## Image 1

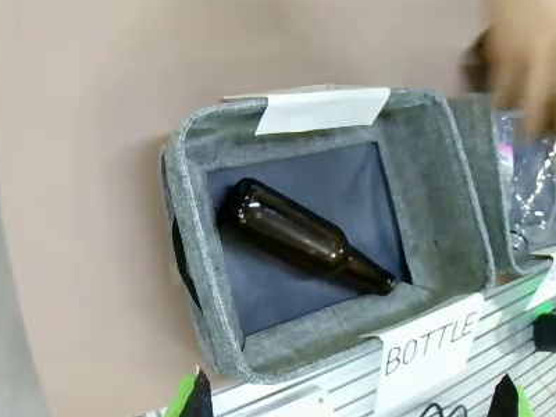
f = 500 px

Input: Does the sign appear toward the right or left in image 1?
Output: right
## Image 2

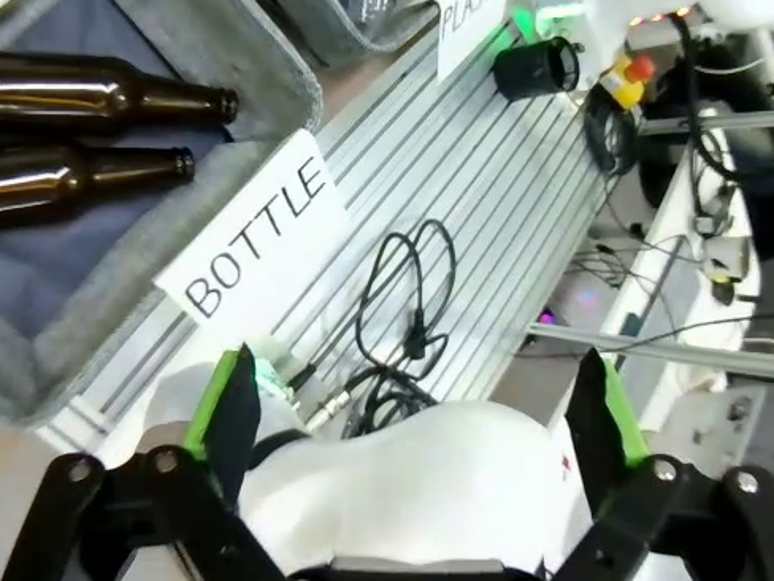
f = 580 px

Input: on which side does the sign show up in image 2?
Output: left
